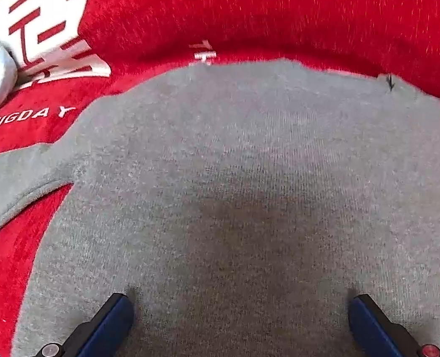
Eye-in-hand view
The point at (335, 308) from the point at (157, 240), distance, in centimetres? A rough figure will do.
9 cm.
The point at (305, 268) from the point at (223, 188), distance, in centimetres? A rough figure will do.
6 cm.
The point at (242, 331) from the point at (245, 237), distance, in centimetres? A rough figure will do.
5 cm.
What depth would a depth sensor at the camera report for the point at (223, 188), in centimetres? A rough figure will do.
14 cm.
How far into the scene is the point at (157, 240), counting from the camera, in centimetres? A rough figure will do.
12 cm.
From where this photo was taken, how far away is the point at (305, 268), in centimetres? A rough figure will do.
11 cm.
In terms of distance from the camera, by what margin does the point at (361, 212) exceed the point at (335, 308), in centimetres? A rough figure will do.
3 cm.
